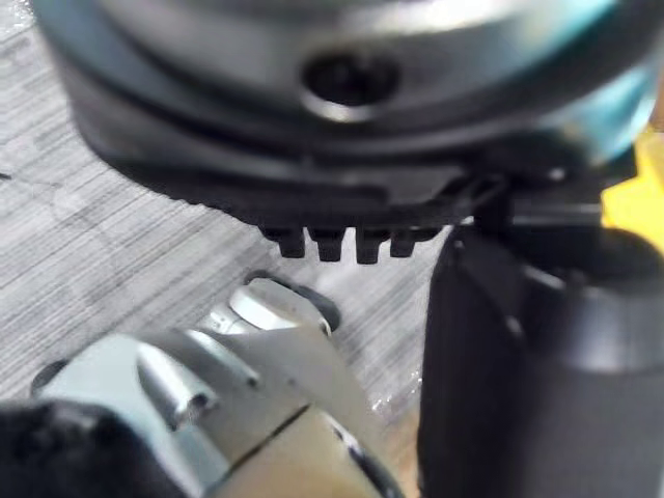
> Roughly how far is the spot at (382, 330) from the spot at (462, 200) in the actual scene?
around 0.630 m
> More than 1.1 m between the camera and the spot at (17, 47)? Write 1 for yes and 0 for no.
0
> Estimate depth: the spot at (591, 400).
around 0.044 m
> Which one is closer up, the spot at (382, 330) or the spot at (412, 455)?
the spot at (412, 455)
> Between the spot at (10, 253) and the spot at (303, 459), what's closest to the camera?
the spot at (303, 459)
